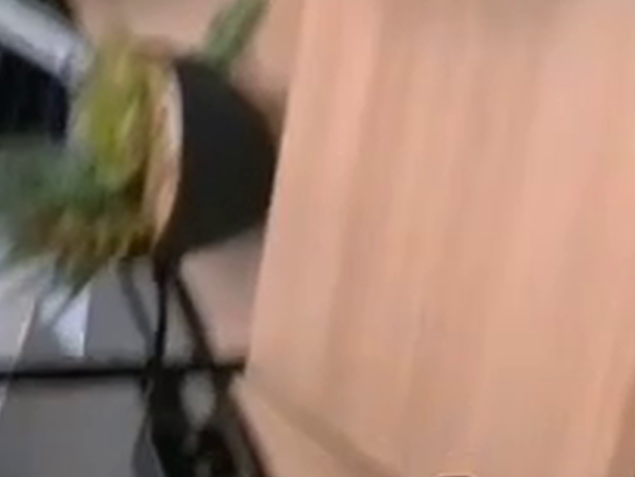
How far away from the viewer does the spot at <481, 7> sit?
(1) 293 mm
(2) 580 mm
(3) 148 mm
1
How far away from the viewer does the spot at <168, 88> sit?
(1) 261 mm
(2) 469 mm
2
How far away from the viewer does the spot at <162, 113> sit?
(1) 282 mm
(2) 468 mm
2
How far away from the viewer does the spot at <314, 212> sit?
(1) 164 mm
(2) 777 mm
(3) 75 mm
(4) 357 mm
4
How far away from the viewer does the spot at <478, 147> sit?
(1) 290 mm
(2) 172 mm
1
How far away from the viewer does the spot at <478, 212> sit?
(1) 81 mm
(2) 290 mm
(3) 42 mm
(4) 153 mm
2
